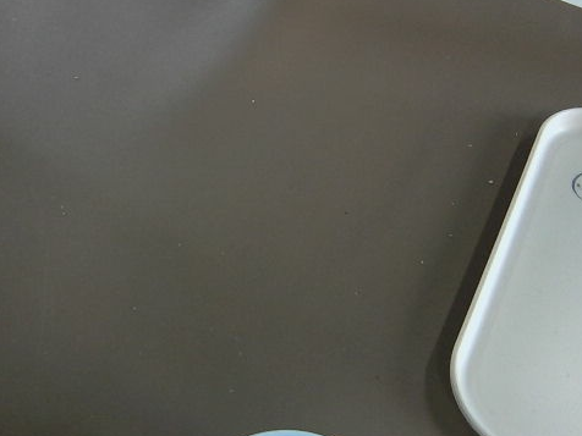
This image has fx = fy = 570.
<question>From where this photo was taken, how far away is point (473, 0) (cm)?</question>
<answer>Point (473, 0) sits about 42.5 cm away.</answer>
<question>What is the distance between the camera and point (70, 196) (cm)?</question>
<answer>Somewhere near 32.4 cm.</answer>
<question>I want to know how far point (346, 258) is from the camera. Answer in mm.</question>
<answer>Estimated at 311 mm.</answer>
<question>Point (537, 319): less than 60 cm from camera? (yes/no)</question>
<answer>Yes.</answer>
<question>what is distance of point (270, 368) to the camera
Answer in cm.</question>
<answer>Looks like 27.8 cm.</answer>
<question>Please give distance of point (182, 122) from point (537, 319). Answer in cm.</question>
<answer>Somewhere around 23.2 cm.</answer>
